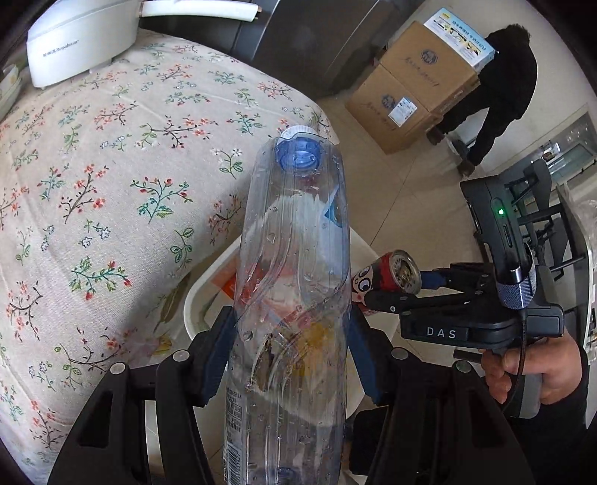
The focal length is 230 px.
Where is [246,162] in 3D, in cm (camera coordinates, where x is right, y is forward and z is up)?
(-4.3, 20.0, 8.4)

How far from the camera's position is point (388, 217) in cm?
80.0

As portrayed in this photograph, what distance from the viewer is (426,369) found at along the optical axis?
6.4 cm

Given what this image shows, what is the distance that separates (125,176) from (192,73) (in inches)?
7.76

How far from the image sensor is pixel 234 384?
3.64 inches

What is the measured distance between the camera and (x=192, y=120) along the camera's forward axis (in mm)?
194

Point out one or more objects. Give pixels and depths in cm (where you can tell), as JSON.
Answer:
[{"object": "white pot", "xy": [78, 41]}, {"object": "can", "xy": [388, 276], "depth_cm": 18.7}, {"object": "clear plastic water bottle", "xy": [295, 269]}, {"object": "white trash bin", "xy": [194, 299], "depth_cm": 18.5}, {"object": "flowered cloth", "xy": [112, 168], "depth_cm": 14.5}]

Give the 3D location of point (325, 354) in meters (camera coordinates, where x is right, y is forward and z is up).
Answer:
(0.015, 0.095, -0.046)

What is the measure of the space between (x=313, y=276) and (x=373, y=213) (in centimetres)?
73.3

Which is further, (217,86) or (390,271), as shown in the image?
(217,86)

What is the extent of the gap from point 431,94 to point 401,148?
350 mm

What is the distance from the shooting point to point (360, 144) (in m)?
0.90

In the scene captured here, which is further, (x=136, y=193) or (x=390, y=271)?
(x=390, y=271)

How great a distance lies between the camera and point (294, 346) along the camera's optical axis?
9.4cm

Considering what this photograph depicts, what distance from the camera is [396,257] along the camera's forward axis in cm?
19.4

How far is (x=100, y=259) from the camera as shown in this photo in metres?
0.12

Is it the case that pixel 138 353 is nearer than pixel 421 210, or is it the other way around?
pixel 138 353

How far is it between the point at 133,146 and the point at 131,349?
18.0 centimetres
